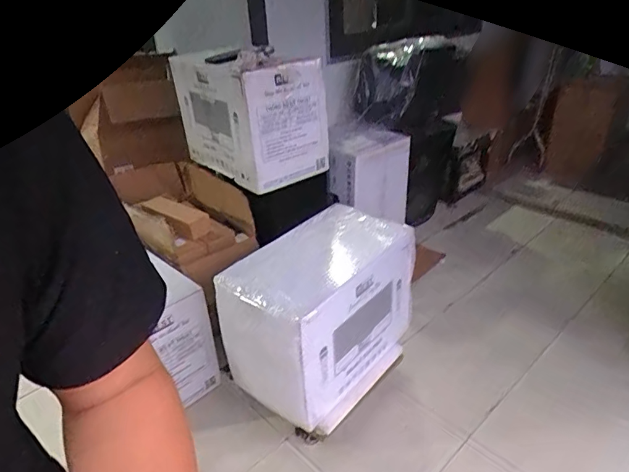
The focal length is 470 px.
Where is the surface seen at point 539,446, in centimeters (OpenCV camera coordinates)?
(68.7, 64.2, 145.0)

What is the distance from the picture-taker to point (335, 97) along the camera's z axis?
227.8cm

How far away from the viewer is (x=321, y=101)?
61.45 inches

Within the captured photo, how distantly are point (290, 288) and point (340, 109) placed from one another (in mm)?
1276

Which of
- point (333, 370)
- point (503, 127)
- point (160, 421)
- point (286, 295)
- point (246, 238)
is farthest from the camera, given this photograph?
point (503, 127)

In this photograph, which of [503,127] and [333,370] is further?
[503,127]

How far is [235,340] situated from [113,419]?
1053 mm

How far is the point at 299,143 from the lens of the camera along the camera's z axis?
5.211 feet

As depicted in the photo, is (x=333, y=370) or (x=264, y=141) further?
(x=264, y=141)

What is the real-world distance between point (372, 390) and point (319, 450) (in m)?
0.261

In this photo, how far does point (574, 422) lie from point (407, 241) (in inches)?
31.82

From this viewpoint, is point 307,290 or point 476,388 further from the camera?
point 476,388

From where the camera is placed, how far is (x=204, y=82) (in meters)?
1.624

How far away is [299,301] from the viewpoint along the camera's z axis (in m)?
1.186

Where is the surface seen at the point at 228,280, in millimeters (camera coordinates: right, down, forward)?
(-232, 121, 1285)

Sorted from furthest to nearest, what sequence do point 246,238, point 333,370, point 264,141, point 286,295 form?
point 246,238 > point 264,141 > point 333,370 > point 286,295

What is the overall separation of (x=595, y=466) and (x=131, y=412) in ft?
4.916

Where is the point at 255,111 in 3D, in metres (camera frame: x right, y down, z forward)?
(-0.185, -0.391, 1.490)

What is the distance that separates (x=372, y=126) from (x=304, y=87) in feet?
2.232

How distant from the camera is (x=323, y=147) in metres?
1.678

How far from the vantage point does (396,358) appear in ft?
5.338

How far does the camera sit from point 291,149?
1.595 metres

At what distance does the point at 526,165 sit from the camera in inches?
101.53
